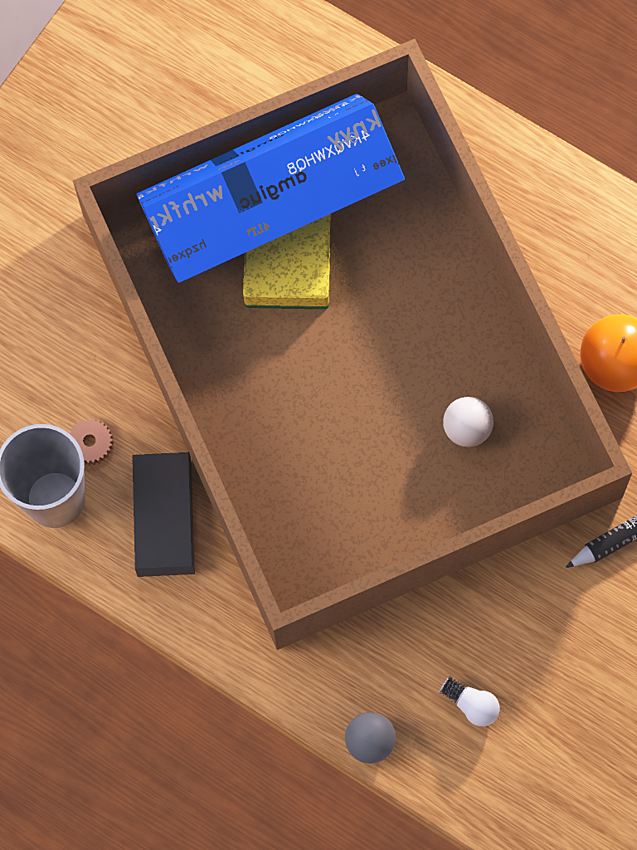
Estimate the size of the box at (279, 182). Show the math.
True size ≈ 19.7 cm
Edge pixels: (156, 238), (385, 134)
Apparent size = √((385 − 156)² + (238 − 134)²) = 252 px
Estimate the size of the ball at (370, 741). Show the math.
True size ≈ 3.8 cm
Edge pixels: (370, 712), (370, 763)
Apparent size = 763 − 712 = 51 px
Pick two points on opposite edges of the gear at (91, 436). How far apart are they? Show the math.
True size ≈ 3.8 cm
Edge pixels: (83, 419), (103, 461)
Apparent size = √((103 − 83)² + (461 − 419)²) = 47 px
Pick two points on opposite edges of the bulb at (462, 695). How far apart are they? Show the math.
True size ≈ 4.8 cm
Edge pixels: (443, 683), (496, 718)
Apparent size = √((496 − 443)² + (718 − 683)²) = 64 px
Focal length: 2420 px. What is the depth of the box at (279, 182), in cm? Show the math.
Distance from the camera = focal length × true size ÷ apparent size = 2420 × 19.7 ÷ 252 = 189.2 cm
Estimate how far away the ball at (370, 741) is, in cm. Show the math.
Distance from the camera = focal length × true size ÷ apparent size = 2420 × 3.8 ÷ 51 = 180.3 cm
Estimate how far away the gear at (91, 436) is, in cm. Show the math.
Distance from the camera = focal length × true size ÷ apparent size = 2420 × 3.8 ÷ 47 = 195.7 cm
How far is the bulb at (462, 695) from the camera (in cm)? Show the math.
Distance from the camera = focal length × true size ÷ apparent size = 2420 × 4.8 ÷ 64 = 181.5 cm
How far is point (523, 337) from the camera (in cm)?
196.5
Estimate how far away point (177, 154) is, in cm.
194.8
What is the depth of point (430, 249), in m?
1.988
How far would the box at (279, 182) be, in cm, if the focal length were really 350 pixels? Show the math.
Distance from the camera = focal length × true size ÷ apparent size = 350 × 19.7 ÷ 252 = 27.4 cm
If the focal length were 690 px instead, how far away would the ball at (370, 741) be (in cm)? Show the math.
Distance from the camera = focal length × true size ÷ apparent size = 690 × 3.8 ÷ 51 = 51.4 cm
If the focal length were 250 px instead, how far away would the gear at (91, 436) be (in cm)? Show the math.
Distance from the camera = focal length × true size ÷ apparent size = 250 × 3.8 ÷ 47 = 20.2 cm
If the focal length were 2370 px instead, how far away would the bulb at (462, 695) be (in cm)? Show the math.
Distance from the camera = focal length × true size ÷ apparent size = 2370 × 4.8 ÷ 64 = 177.8 cm
